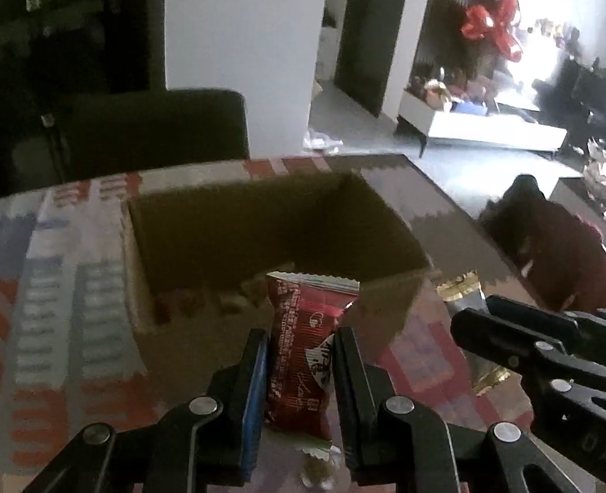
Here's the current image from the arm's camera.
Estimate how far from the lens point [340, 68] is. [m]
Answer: 3.280 m
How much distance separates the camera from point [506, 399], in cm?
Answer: 34.5 cm
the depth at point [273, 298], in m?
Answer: 0.125 m
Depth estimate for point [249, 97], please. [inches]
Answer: 52.2 in
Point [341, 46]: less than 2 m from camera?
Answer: nope
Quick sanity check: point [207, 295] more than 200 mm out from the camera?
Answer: yep
